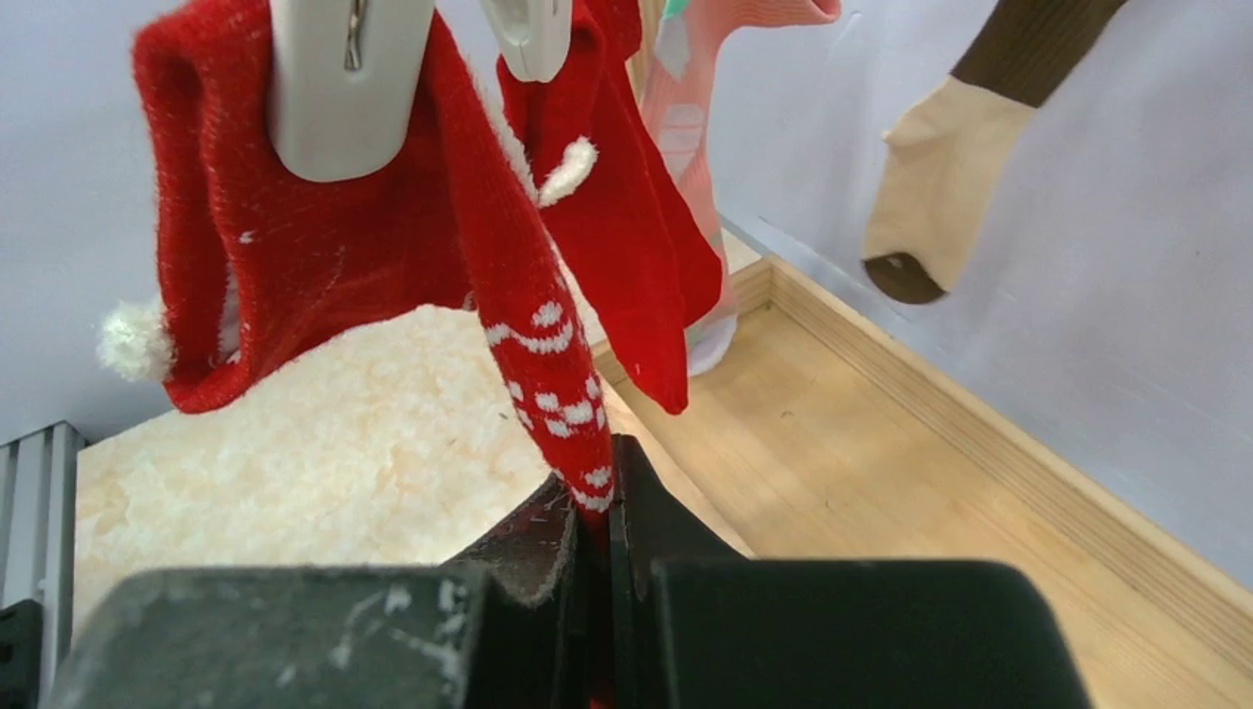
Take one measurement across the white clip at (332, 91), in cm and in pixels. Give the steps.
Physical size ~ 1.6 cm
Endpoints: (274, 91), (414, 91)
Apparent size = 414 - 274 = 140 px
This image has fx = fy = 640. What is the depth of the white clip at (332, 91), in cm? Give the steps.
Distance = focal length * physical size / apparent size = 640 * 1.6 / 140 = 7.3 cm
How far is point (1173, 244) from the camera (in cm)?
39.6
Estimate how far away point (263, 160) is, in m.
0.076
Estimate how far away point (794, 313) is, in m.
0.628
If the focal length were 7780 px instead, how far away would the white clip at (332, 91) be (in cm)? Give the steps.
Distance = focal length * physical size / apparent size = 7780 * 1.6 / 140 = 88.9 cm
